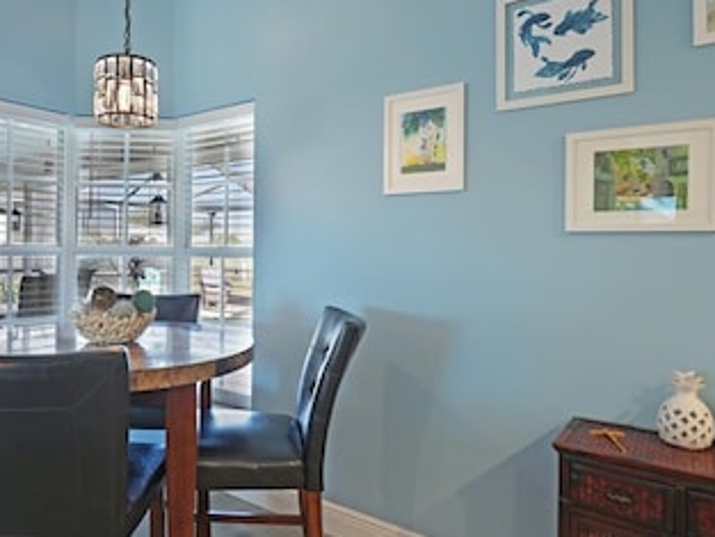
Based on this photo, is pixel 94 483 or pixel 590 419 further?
pixel 590 419

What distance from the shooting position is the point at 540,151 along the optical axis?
7.14ft

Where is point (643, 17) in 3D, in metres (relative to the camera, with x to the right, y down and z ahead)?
(0.90, -0.83, 2.01)

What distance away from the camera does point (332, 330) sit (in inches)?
76.6

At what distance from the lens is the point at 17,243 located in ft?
9.17

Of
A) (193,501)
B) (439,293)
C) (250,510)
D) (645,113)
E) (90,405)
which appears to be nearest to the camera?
(90,405)

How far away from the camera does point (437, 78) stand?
93.0 inches

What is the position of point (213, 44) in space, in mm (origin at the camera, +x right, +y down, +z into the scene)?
(-866, -1311, 3054)

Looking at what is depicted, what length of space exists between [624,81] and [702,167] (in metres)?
0.37

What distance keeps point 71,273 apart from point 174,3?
180cm

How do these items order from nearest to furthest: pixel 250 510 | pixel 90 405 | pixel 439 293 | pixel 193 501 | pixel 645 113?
pixel 90 405
pixel 193 501
pixel 645 113
pixel 439 293
pixel 250 510

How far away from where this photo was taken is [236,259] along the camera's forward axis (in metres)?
3.07

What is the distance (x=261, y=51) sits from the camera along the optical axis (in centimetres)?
286

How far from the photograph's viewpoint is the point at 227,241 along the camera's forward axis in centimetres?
310

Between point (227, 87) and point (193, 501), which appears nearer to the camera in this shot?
point (193, 501)

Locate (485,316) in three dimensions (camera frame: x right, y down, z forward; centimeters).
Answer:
(45, 18, 228)

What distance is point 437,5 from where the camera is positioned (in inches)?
92.6

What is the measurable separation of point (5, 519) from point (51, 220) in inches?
88.0

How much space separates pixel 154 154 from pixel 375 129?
5.03ft

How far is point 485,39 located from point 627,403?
1.41 m

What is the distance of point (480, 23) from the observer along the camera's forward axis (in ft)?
7.44

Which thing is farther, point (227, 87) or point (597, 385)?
point (227, 87)

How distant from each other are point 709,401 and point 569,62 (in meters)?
1.19
